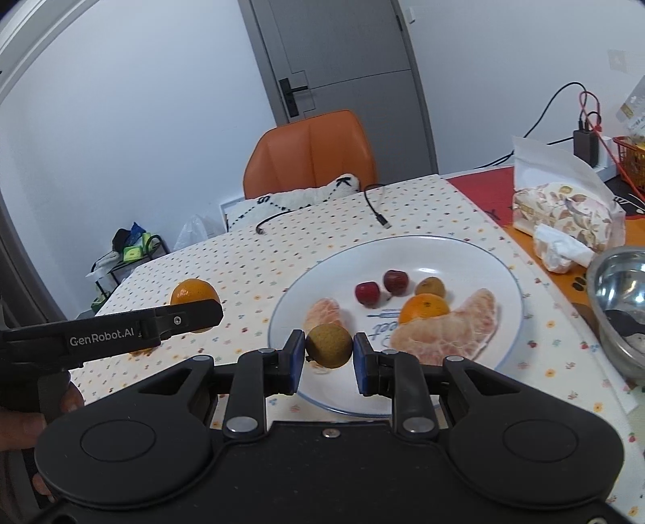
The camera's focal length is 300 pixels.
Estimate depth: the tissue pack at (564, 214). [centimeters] 25.2 cm
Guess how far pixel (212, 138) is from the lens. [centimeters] 159.7 cm
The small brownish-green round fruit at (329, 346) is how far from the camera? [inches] 4.9 in
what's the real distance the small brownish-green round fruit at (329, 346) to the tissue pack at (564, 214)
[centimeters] 30.0 cm
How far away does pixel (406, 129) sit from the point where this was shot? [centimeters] 165.7 cm
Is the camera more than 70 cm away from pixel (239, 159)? yes
